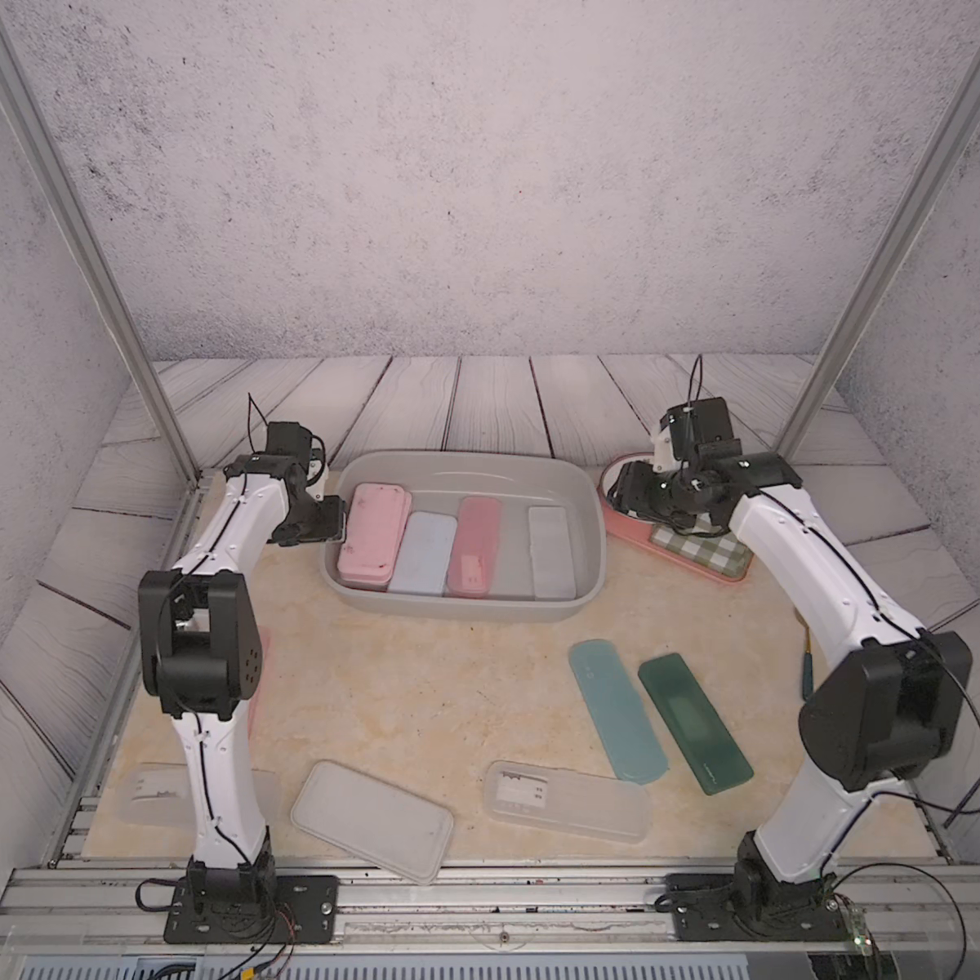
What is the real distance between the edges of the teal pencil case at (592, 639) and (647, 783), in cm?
21.9
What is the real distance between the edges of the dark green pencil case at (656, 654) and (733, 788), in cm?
20.3
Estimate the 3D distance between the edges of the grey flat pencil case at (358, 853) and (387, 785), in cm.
8.6
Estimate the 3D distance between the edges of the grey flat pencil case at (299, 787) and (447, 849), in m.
0.209
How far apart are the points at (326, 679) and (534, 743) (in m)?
0.326
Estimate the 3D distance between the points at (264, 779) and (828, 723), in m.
0.694
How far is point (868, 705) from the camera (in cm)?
46.0
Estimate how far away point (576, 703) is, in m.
0.925
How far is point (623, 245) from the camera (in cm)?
93.6
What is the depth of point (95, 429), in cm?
95.7
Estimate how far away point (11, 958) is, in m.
0.716
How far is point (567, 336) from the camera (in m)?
1.051
